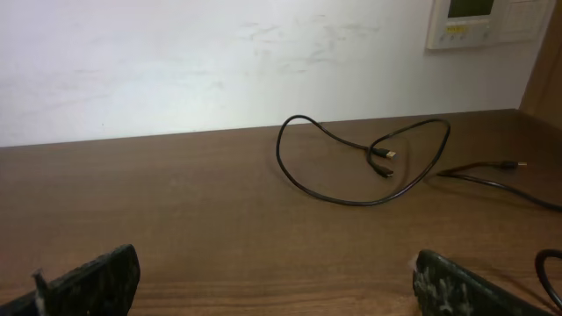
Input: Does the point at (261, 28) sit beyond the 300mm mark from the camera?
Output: Yes
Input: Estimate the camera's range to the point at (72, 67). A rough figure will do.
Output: 549mm
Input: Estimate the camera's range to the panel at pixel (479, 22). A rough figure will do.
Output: 532mm
